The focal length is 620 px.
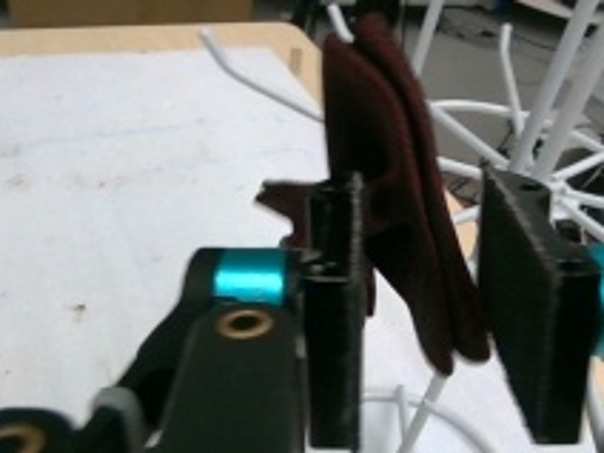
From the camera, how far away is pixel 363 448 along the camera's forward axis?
0.336 meters

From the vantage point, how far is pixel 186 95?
57.0cm

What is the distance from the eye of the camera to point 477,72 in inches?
91.71

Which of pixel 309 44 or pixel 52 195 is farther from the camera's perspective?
pixel 309 44

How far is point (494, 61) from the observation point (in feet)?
7.973

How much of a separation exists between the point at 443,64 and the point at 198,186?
2051mm

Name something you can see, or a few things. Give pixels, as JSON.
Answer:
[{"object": "cloth", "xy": [397, 186]}]

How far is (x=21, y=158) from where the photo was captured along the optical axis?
46.9 centimetres

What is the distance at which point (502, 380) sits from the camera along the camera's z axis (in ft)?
1.251

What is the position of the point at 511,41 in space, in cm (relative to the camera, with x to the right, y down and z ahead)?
(91.7, -81.0, 260.3)

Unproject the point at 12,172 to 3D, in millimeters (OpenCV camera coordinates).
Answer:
(-203, -39, 457)

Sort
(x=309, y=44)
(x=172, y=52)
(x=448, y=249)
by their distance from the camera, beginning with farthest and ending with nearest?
1. (x=309, y=44)
2. (x=172, y=52)
3. (x=448, y=249)

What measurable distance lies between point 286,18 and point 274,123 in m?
1.894

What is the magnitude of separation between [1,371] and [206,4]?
6.419ft

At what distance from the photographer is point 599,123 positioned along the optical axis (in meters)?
2.140

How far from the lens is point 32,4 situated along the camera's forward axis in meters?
1.909

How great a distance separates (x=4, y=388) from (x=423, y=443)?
222 mm

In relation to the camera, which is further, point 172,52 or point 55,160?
point 172,52
